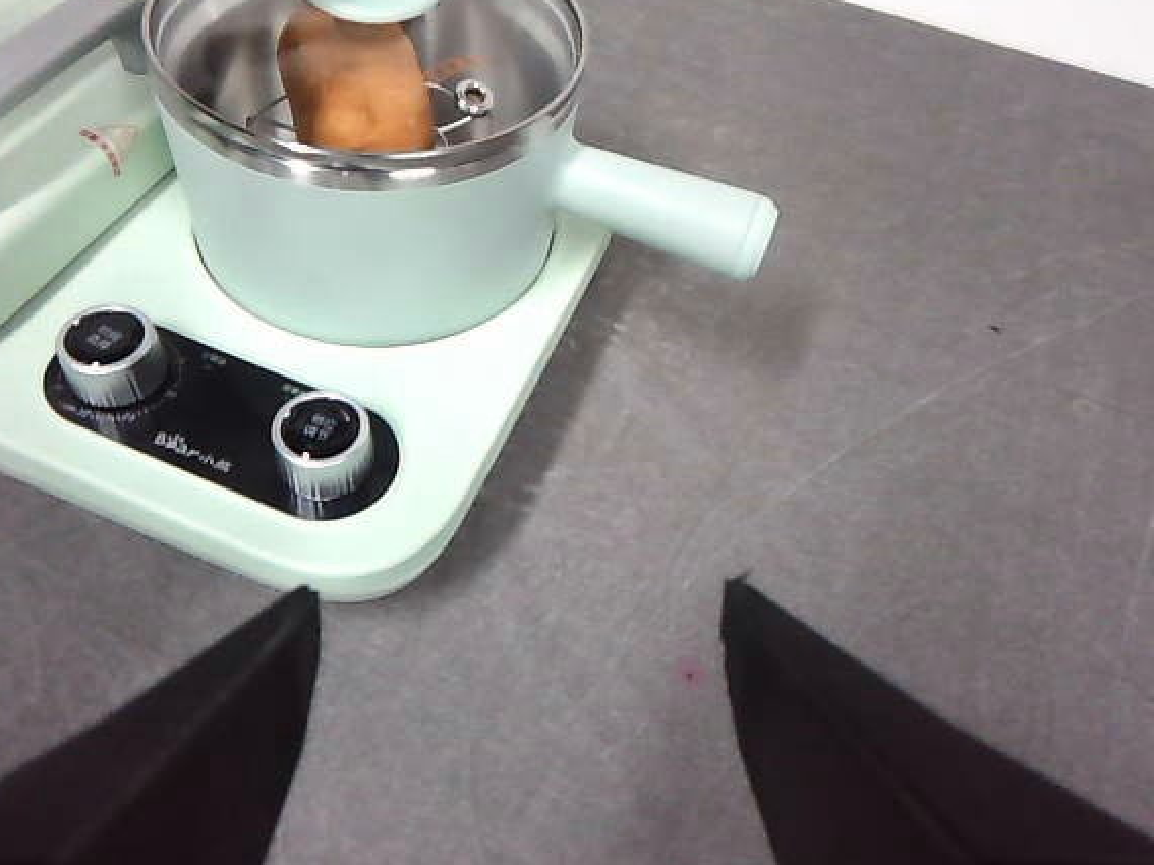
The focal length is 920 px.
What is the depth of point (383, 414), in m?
0.348
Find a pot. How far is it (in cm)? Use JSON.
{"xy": [369, 249], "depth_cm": 32.5}
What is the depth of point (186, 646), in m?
0.341
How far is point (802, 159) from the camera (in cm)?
56.2
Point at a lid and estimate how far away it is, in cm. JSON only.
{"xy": [499, 41], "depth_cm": 37.9}
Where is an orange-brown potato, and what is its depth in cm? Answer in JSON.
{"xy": [351, 76], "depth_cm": 33.5}
